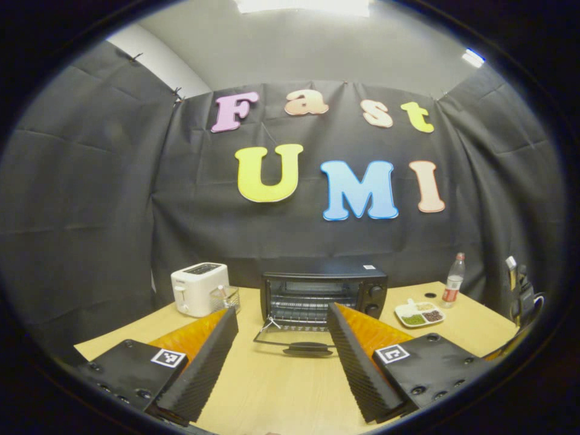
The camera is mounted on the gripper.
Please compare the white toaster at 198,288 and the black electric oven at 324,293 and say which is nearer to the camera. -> white toaster
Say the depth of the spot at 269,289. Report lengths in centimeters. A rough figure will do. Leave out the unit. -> 53
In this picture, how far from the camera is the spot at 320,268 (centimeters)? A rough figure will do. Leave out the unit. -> 56
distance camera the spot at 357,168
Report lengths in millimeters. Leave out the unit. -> 903
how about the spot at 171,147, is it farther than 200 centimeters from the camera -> no
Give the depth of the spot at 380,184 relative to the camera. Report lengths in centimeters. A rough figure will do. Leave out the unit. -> 88
